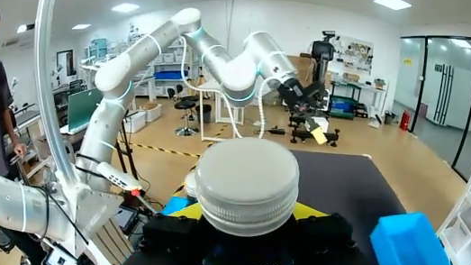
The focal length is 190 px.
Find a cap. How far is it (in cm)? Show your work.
Pixel: (248, 182)
Edge pixels: (194, 187), (298, 187)
Size in pixels = 298 - 194 = 104 px
Physical size ~ 4.4 cm
Depth = focal length * physical size / size in pixels = 190 * 4.4 / 104 = 8.0 cm
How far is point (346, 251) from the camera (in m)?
0.063
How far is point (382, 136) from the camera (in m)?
3.028
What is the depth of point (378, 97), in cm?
412.7
